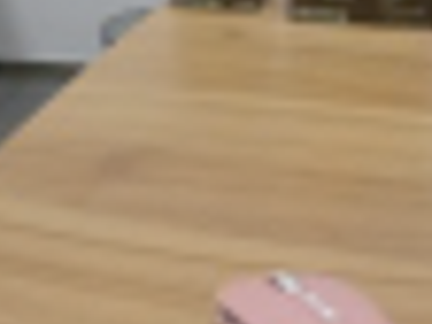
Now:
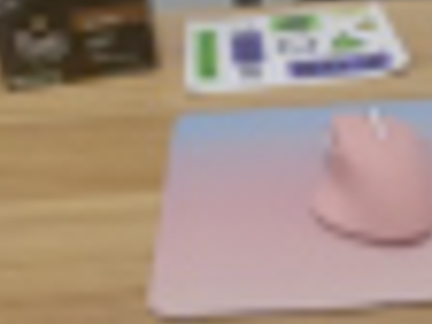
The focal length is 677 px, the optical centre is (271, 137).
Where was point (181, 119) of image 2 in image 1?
out of view
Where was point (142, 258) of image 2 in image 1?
out of view
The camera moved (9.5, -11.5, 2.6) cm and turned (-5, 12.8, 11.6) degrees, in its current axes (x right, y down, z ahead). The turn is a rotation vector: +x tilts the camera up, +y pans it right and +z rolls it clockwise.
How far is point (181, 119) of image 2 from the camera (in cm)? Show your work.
Same point in image 1: out of view, so can't triangulate
Depth: about 55.4 cm
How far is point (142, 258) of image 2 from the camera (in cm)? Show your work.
Same point in image 1: out of view, so can't triangulate
Depth: about 43.0 cm
